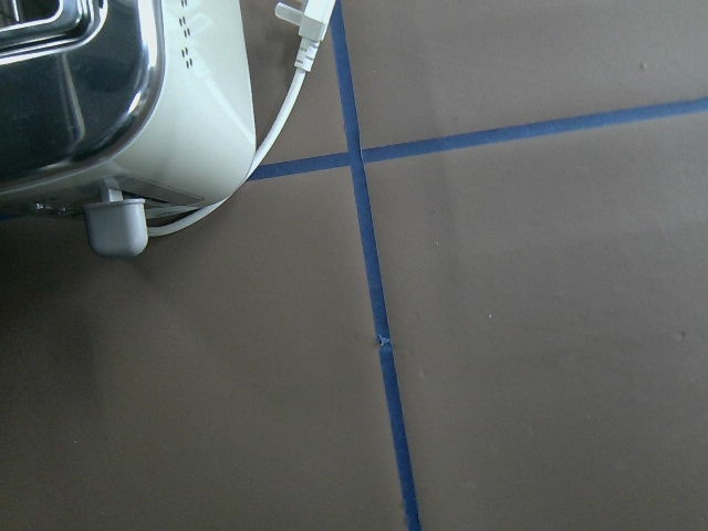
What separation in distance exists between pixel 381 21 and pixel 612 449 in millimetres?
335

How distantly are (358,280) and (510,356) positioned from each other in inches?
4.61

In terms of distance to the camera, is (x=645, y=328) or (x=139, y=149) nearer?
(x=139, y=149)

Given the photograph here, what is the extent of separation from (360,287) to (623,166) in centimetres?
19.6

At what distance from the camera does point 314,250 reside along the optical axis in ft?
1.18

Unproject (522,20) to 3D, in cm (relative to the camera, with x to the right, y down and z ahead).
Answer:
(11.4, -16.9, 34.9)

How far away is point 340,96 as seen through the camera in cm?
35.7

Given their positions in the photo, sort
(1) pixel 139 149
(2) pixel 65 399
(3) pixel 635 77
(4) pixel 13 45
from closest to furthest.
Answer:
(4) pixel 13 45
(1) pixel 139 149
(3) pixel 635 77
(2) pixel 65 399

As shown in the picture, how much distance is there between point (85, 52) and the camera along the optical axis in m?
0.18

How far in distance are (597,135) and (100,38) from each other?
1.000 ft

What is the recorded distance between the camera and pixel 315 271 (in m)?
0.36

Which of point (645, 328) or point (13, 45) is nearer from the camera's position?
point (13, 45)

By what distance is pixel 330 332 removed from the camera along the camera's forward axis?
36.1 centimetres

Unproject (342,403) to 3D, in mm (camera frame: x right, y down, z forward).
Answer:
(-9, 95, 361)

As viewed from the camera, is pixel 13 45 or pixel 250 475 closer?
pixel 13 45

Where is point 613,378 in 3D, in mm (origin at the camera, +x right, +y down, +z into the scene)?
(177, 76, 352)

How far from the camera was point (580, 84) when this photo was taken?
0.35m

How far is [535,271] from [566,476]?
14.3 cm

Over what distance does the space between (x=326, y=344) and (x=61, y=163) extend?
0.704ft

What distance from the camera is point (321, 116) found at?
14.07 inches

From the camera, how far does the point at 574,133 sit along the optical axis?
34.9 centimetres

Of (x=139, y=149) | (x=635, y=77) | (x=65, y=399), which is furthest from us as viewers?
(x=65, y=399)

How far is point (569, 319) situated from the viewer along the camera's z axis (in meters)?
0.35
